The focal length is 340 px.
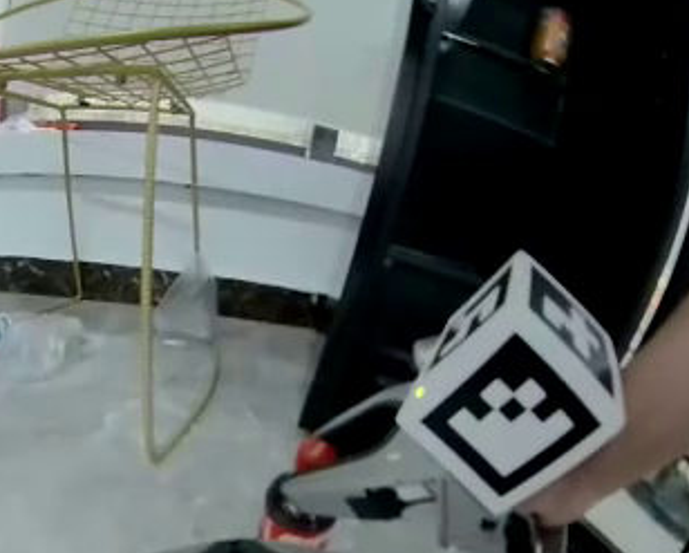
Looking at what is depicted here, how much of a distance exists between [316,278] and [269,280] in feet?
0.384

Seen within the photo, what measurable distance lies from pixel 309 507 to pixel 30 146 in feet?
2.869

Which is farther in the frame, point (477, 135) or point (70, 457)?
point (477, 135)

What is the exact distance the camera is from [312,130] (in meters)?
0.982

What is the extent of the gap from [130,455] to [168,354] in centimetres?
27.2

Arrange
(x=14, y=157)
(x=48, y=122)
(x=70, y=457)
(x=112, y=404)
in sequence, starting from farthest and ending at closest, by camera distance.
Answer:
(x=48, y=122) > (x=14, y=157) > (x=112, y=404) > (x=70, y=457)

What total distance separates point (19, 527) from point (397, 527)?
1.431 ft

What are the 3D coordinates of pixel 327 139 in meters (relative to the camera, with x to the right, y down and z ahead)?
(-0.034, -0.389, 1.002)

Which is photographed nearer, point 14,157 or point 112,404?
point 112,404

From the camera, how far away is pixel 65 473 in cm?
24.6

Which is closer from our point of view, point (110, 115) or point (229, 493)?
point (229, 493)

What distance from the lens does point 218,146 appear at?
0.698 metres

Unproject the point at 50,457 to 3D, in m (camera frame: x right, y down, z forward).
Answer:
(-0.339, 0.201, 0.253)

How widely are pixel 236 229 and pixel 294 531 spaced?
686mm

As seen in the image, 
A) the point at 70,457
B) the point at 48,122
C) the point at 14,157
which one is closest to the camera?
the point at 70,457

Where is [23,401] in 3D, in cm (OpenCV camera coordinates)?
(-44.9, 15.6, 31.1)

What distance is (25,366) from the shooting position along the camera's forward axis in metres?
0.356

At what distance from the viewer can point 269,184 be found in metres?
0.758

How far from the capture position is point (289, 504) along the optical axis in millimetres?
194

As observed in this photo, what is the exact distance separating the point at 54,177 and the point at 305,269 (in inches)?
24.83

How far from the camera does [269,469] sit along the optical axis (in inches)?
15.02

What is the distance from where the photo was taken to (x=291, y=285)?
849mm

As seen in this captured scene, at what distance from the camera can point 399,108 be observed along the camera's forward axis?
38.2 centimetres
